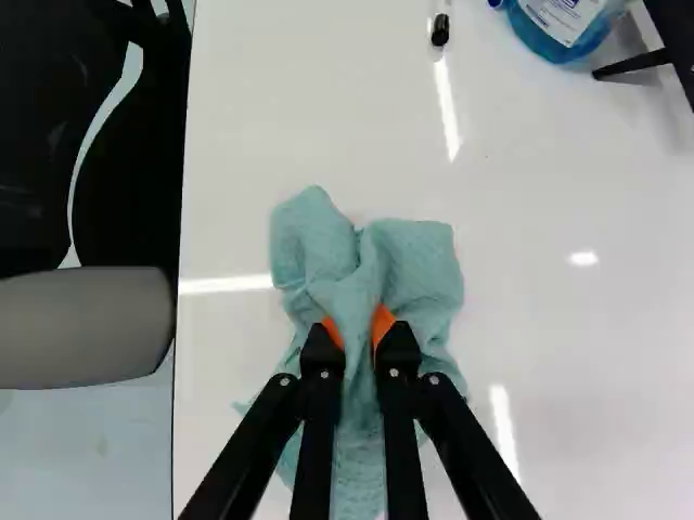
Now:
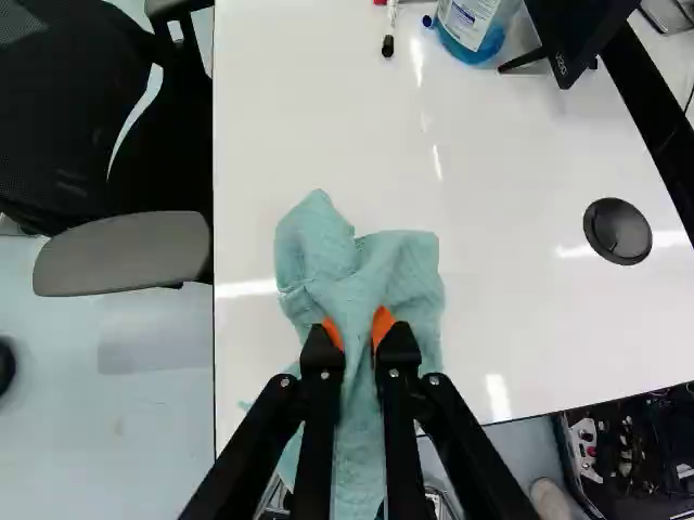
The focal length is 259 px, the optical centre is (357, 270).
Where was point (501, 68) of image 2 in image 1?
[597, 73]
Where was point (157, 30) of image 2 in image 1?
[136, 4]
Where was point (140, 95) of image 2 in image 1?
[115, 81]
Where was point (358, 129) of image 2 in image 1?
[396, 151]
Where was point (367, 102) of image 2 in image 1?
[409, 111]
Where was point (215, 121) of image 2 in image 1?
[190, 132]
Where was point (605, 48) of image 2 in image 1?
out of view
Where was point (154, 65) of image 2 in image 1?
[132, 46]
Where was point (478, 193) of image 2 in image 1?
[571, 258]
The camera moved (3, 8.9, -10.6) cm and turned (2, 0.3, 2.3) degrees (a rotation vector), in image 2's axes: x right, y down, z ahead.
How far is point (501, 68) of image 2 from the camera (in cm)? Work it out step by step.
Same point in image 1: (597, 73)
Lens distortion: too large to triangulate
Estimated depth: about 37.4 cm
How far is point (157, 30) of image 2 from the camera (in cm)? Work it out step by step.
Same point in image 1: (136, 4)
Lens distortion: too large to triangulate
Estimated depth: about 53.8 cm
